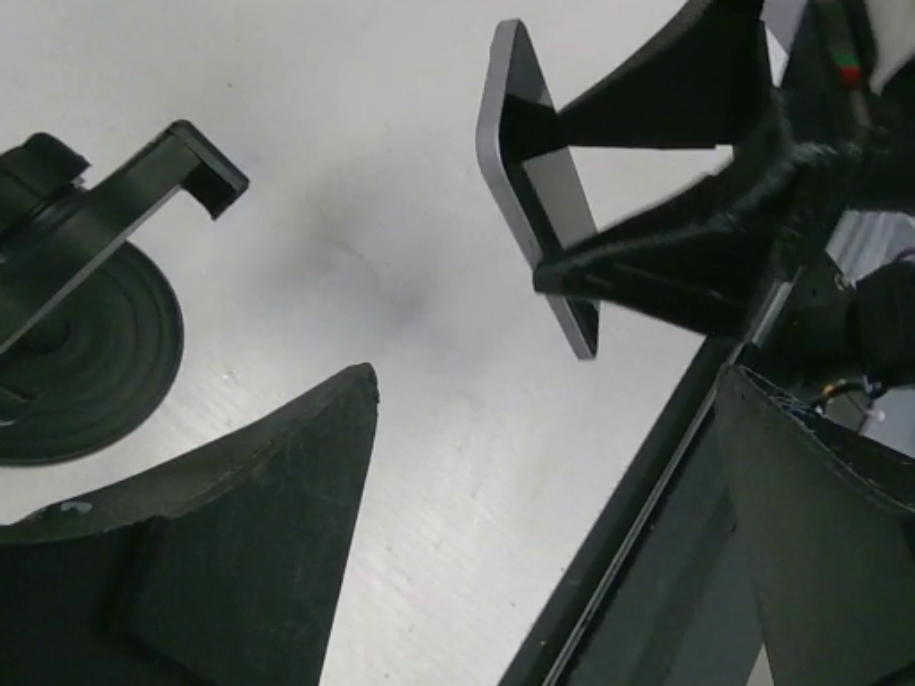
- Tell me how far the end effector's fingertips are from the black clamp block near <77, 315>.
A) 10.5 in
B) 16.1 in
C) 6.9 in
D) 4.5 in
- A
